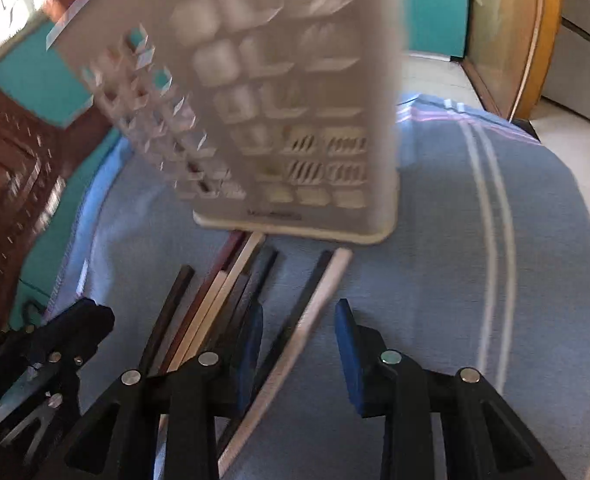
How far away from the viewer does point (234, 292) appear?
0.134 meters

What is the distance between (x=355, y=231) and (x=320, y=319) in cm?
4.5

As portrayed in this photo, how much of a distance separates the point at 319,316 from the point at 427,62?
135.5cm

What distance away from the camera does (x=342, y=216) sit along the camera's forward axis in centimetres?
11.6

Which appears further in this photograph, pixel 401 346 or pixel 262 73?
pixel 401 346

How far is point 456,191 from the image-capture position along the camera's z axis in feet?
0.436

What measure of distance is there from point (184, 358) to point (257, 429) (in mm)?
52

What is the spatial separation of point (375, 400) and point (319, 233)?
8.4 cm

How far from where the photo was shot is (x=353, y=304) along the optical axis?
12.1 centimetres

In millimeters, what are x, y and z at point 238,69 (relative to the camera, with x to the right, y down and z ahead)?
(-16, -46, 61)

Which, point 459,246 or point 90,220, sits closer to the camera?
point 459,246

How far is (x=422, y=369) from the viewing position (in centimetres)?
6.8

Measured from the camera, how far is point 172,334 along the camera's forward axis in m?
0.132

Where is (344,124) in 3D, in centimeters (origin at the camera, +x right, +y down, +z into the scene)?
(1.4, -3.3, 7.1)

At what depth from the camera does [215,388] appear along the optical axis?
67mm

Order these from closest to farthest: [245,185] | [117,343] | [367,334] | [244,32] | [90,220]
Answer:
[244,32]
[367,334]
[245,185]
[117,343]
[90,220]

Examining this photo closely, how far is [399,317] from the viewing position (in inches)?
4.41

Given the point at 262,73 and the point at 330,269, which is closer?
the point at 262,73

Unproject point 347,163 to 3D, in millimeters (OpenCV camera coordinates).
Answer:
(18, -26, 86)

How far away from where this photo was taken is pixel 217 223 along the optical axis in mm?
153

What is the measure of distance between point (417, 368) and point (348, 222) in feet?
0.231

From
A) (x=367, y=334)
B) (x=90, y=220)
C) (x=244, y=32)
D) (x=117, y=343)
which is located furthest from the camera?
(x=90, y=220)
